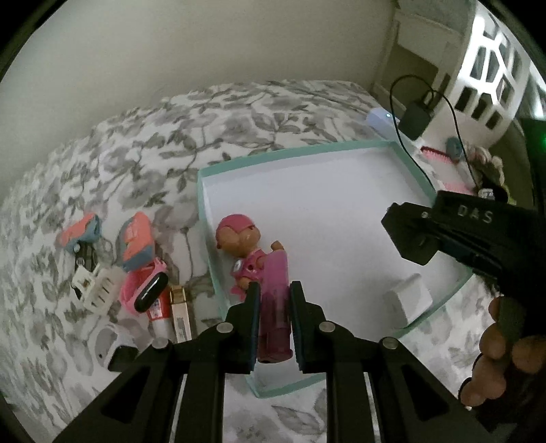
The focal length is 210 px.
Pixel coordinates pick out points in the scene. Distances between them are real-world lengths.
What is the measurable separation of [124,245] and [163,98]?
0.359 meters

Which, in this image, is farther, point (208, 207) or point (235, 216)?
point (208, 207)

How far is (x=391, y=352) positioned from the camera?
60 mm

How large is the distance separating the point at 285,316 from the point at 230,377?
10.3cm

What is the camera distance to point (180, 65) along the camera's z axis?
1.053 ft

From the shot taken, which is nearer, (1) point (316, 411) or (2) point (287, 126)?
(1) point (316, 411)

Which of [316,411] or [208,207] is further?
[208,207]

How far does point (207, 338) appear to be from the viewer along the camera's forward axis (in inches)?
2.89

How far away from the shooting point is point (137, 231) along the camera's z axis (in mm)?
179

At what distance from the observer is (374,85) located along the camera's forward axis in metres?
0.445

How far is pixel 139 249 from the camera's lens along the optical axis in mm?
162

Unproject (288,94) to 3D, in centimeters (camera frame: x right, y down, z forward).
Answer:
(3.3, -28.0, 35.0)

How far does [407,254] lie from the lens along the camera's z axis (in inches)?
5.70

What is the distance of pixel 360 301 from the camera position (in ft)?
0.602

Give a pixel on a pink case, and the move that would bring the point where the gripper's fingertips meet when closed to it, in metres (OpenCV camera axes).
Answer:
[143, 293], offset (-0.107, 0.015, 0.016)

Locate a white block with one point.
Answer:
(408, 302)

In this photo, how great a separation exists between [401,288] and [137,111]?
55.0 centimetres

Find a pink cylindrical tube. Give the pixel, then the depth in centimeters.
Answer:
(275, 307), 11.3 centimeters

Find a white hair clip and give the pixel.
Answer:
(97, 286)

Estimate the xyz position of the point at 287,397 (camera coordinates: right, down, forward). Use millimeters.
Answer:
(13, 144, 144)

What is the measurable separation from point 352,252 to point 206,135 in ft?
0.831

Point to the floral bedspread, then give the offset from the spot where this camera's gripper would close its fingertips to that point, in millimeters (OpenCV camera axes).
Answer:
(143, 164), offset (-189, -138, 124)
